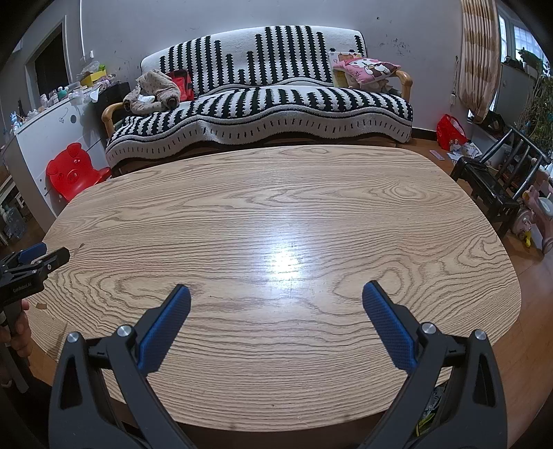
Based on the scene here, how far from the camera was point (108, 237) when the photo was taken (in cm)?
32.1

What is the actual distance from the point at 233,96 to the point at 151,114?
18.29 inches

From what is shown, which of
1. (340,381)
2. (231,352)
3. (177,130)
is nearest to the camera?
(340,381)

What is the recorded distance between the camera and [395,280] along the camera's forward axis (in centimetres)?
23.3

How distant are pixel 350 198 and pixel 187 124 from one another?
0.810 meters

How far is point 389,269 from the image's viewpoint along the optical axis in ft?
0.803

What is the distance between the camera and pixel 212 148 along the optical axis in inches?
34.76

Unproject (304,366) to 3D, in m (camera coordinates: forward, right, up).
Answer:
(0.175, 0.027, -0.140)

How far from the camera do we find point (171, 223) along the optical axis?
33.4cm

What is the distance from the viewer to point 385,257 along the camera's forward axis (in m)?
0.258

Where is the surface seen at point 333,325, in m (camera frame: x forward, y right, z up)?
(0.204, 0.060, -0.107)

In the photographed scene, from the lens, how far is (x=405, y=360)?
5.6 centimetres

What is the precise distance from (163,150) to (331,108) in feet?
2.621

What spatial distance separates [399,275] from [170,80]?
142.7 cm

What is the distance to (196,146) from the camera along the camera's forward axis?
873 millimetres

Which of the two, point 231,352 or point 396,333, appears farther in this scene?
point 231,352

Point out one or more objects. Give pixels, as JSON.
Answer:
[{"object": "red bag", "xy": [449, 128]}, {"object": "black chair", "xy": [498, 180]}]

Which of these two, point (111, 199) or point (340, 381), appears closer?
point (340, 381)
